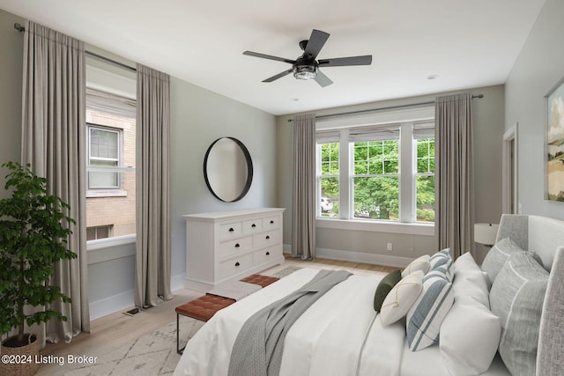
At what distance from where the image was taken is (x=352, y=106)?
531 centimetres

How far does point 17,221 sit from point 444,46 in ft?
13.2

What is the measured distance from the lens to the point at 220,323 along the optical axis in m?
1.77

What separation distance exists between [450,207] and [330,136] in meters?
2.33

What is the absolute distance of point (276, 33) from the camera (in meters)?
2.78

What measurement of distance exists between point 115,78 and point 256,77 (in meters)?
1.61

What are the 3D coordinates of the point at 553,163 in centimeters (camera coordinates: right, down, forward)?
(179, -16, 199)

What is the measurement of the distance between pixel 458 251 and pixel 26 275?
16.0ft

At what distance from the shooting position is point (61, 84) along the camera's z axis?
271cm

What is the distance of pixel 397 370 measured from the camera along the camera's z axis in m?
1.31

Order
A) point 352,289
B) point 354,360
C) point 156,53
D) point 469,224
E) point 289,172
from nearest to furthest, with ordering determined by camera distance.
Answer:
point 354,360
point 352,289
point 156,53
point 469,224
point 289,172

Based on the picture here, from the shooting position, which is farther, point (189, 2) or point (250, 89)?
point (250, 89)

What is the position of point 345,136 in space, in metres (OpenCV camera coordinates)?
(1.16, -0.93, 5.50)

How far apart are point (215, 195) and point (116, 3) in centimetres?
270

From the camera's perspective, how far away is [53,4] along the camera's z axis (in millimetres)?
2359

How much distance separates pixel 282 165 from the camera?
6047mm

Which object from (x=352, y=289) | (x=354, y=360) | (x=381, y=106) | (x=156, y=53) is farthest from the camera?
(x=381, y=106)

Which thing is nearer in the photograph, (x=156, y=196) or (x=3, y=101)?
(x=3, y=101)

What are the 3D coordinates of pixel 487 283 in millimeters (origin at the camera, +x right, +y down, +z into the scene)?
(1261, 589, 1856)

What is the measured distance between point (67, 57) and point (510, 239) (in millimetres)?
4003

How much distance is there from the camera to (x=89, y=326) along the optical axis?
2.81m

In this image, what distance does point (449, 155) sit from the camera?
4.41m
